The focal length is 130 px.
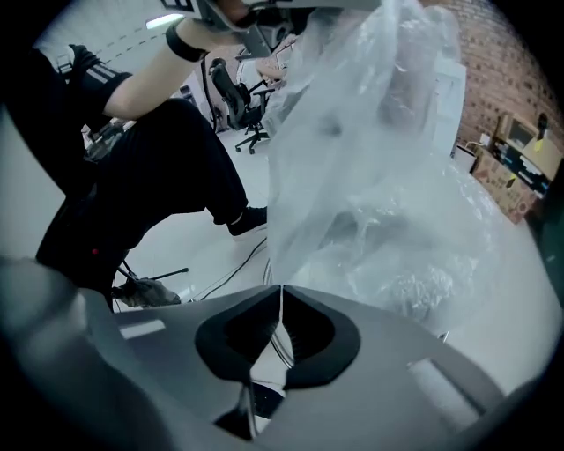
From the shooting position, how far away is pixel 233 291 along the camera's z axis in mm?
440

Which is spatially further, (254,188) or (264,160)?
(264,160)

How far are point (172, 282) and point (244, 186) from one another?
750mm

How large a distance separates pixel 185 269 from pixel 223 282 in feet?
0.785

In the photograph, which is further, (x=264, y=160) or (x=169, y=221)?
(x=264, y=160)

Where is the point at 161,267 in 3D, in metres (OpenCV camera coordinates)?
(-0.671, 0.259, 0.565)

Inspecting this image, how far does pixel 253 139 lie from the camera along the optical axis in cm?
147.7

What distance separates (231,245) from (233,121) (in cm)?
142.9

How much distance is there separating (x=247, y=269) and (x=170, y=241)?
0.603m

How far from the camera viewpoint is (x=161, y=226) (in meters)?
0.832

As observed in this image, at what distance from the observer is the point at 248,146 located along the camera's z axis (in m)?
1.719

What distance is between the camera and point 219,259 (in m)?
0.543

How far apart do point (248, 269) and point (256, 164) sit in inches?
39.66

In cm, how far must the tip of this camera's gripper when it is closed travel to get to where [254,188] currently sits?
85.6

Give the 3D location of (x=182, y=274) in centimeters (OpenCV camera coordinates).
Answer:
(-47.3, 25.5, 52.0)

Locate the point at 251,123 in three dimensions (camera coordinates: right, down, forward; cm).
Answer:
(-36.5, -114.3, 134.4)

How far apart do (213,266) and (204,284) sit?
0.084 m

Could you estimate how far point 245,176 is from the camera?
1047 millimetres

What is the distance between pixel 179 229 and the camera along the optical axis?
748 mm

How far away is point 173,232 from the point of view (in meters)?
0.737

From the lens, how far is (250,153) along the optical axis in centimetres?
142.2

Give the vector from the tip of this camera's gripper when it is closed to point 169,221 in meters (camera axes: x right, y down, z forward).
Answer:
(-0.871, -0.046, 0.746)
